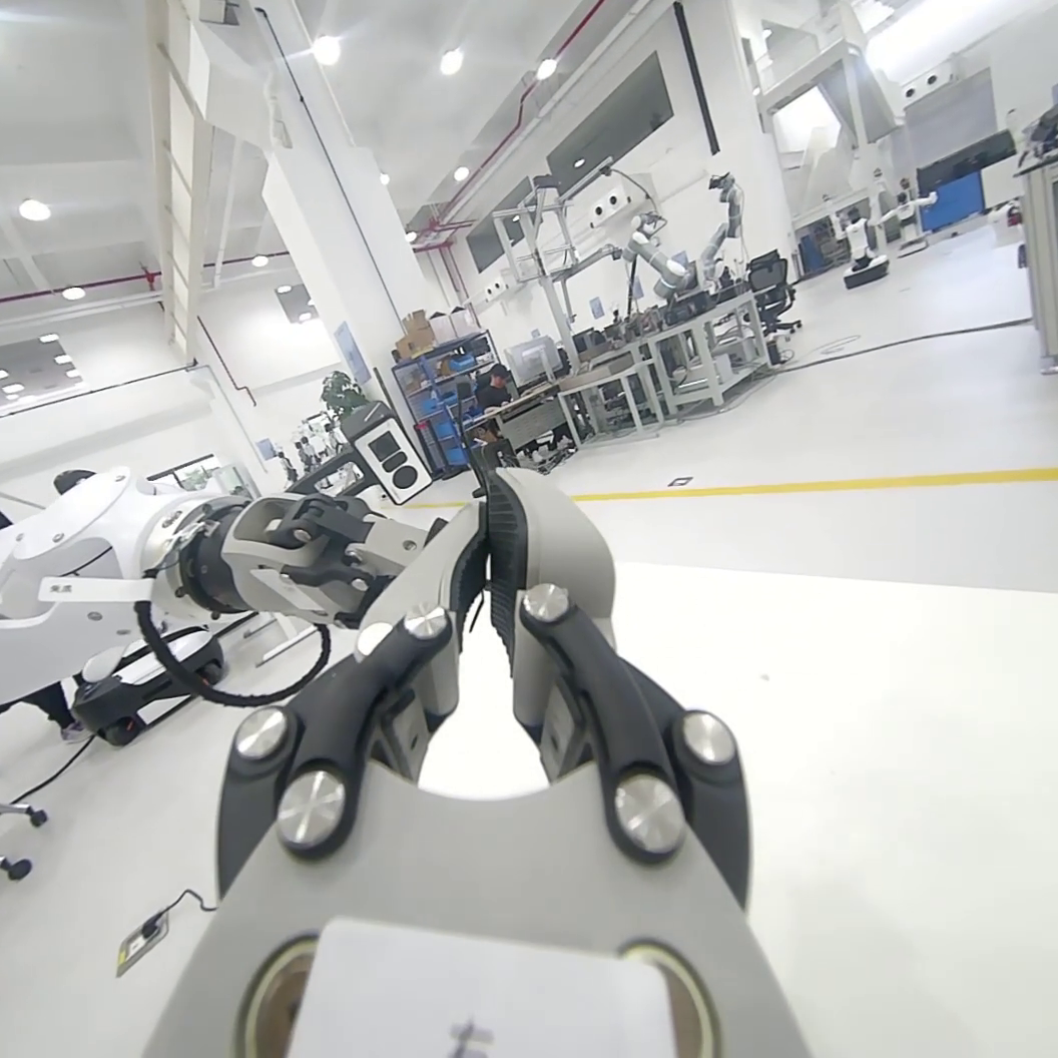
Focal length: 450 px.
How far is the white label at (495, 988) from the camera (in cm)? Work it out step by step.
Actual span ≈ 3.6 cm
Edge pixels: (307, 988), (665, 988)
Span in the image = 665 - 307 = 358 px
Depth = focal length × actual span / span in the image = 450 × 3.6 / 358 = 4.5 cm
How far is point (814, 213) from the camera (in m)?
5.727
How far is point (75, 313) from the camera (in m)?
6.247
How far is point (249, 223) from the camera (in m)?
6.134
